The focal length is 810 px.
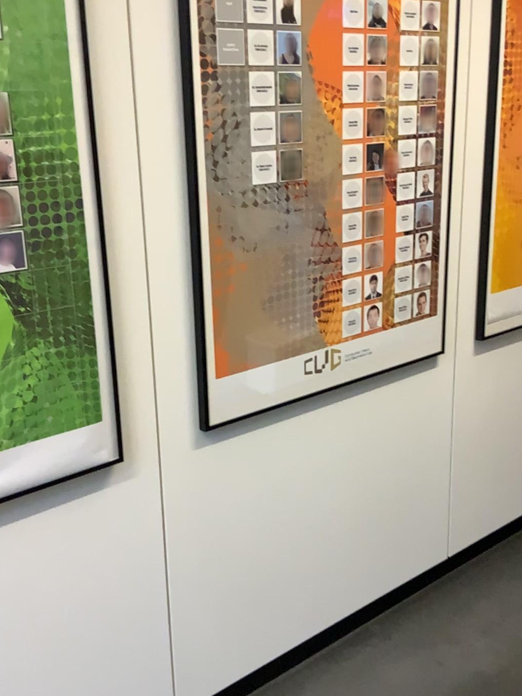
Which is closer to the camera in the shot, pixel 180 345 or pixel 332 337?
pixel 180 345

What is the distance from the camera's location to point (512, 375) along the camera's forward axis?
2864 millimetres

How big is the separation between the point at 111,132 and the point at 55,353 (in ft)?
1.54

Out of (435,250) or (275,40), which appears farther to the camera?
(435,250)

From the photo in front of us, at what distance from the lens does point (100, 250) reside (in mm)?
1714

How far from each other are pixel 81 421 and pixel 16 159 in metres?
0.56

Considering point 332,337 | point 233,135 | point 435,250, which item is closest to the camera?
point 233,135

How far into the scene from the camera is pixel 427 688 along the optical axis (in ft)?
7.58

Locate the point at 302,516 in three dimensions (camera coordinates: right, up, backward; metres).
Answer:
(0.12, -0.48, -2.30)

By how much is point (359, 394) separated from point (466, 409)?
1.81ft

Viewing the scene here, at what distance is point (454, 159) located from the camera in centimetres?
238

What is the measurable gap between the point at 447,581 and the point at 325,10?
188cm

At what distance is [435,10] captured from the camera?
2172 mm

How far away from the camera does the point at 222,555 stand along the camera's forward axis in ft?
7.00

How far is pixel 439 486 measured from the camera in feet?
8.86

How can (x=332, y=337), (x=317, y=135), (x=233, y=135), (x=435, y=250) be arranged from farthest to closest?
1. (x=435, y=250)
2. (x=332, y=337)
3. (x=317, y=135)
4. (x=233, y=135)

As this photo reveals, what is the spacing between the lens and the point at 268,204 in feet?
6.36

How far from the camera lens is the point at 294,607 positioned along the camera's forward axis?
2.36 meters

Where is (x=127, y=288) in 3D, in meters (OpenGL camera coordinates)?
(-0.29, 0.13, -1.77)

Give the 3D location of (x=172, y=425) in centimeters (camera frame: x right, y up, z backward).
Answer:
(-21, -18, -193)

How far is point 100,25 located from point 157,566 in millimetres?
1239

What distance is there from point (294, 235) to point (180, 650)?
43.4 inches
